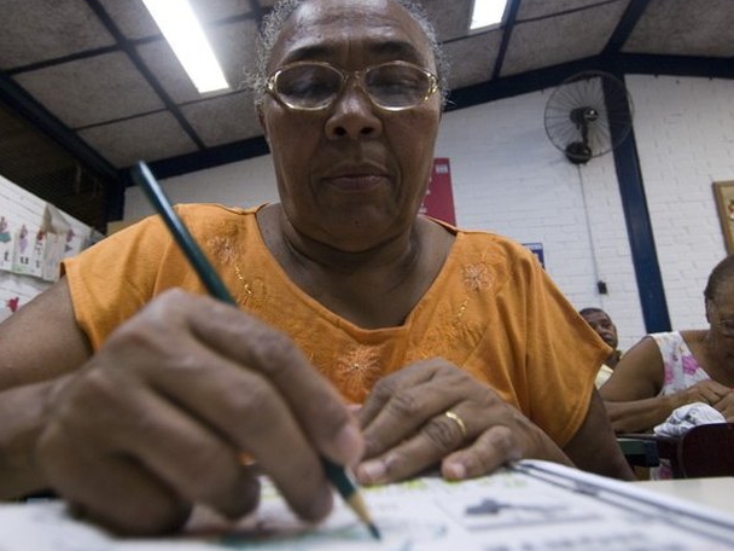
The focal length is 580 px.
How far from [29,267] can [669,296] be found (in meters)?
4.73

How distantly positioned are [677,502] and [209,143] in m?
4.92

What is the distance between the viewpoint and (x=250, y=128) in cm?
482

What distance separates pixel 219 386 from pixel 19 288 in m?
4.07

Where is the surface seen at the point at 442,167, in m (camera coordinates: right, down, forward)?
(0.64, -0.93, 5.05)

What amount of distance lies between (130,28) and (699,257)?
4449 millimetres

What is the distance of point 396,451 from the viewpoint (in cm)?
57

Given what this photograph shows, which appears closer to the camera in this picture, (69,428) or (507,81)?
(69,428)

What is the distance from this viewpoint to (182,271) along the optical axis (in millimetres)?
957

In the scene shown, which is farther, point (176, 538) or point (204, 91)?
point (204, 91)

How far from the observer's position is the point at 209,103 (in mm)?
4269

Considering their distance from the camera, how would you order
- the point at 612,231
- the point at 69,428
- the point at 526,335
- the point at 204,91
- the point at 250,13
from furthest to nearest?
1. the point at 612,231
2. the point at 204,91
3. the point at 250,13
4. the point at 526,335
5. the point at 69,428

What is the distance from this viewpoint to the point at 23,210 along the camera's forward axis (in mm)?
3741

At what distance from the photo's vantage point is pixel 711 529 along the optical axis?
0.34 m

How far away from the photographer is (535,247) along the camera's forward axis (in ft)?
16.1

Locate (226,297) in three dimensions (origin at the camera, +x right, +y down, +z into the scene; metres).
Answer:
(-0.10, 0.02, 0.40)

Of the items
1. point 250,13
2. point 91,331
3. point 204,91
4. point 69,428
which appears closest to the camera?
point 69,428

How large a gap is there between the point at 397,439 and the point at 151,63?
3708 mm

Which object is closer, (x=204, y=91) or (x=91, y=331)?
(x=91, y=331)

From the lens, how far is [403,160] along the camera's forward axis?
0.99 meters

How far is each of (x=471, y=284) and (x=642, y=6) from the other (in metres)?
4.44

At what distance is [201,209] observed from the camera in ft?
3.50

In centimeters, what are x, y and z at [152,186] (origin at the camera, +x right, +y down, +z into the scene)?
(-18, -7, 46)
